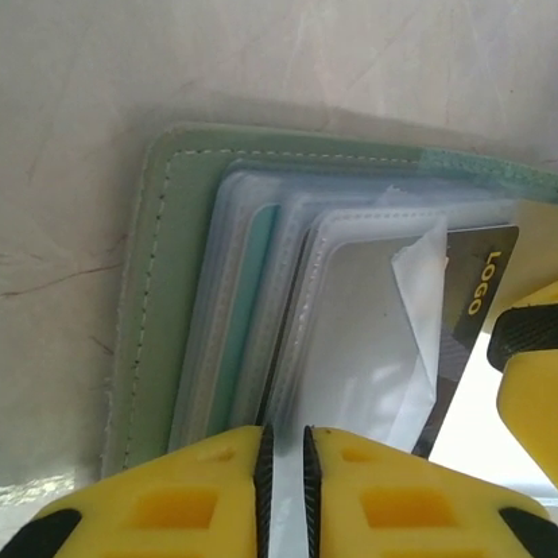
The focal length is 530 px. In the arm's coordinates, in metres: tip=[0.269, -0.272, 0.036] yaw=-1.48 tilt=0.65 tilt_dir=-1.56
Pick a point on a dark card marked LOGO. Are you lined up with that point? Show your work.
Dark card marked LOGO: pixel (477, 290)
Spot straight below the gripper: (286, 451)
Error right in the image ≈ 0.050 m
Error up in the image ≈ 0.015 m
Image right, in the arm's axes = (cos(yaw), sin(yaw)) = (cos(-1.48), sin(-1.48)) = (0.091, -0.996)
Image up, in the arm's axes = (-sin(yaw), cos(yaw)) = (0.996, 0.091)
Move = error right × image right + error up × image up = 0.050 × (0.091, -0.996) + 0.015 × (0.996, 0.091) = (0.019, -0.048) m
Goal = tip + move = (0.269, -0.272) + (0.019, -0.048) = (0.288, -0.320) m
Length of the move = √(0.019² + (-0.048)²) = 0.052 m
Lined up (within 0.02 m)? 0.052 ≥ 0.02, so no
